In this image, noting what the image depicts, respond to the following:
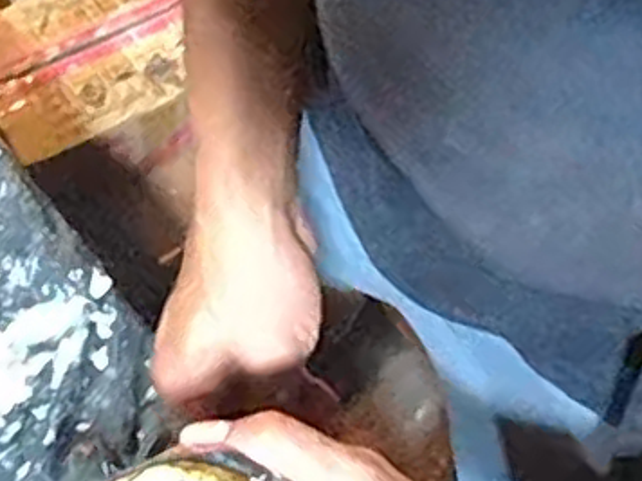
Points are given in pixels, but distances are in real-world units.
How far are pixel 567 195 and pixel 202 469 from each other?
0.14 m

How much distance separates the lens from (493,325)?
1.657 ft

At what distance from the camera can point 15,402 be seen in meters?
0.51

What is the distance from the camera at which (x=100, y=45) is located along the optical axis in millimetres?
1091

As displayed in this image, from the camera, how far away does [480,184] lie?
323 mm

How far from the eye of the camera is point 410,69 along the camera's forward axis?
1.042 ft

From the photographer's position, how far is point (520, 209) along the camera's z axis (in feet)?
1.06

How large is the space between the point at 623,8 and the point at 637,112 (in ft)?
0.09

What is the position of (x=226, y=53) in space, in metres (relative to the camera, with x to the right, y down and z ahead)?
(-0.041, -0.080, 0.428)

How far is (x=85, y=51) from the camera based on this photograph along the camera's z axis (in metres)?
1.08

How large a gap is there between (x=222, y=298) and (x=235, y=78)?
9.4 cm

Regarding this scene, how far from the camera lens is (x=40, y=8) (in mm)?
1105

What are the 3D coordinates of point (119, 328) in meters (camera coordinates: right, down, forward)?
(-0.108, 0.048, 0.531)

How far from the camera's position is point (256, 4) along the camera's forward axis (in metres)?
0.43

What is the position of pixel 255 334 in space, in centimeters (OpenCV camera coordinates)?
(-2.9, 4.0, 43.2)
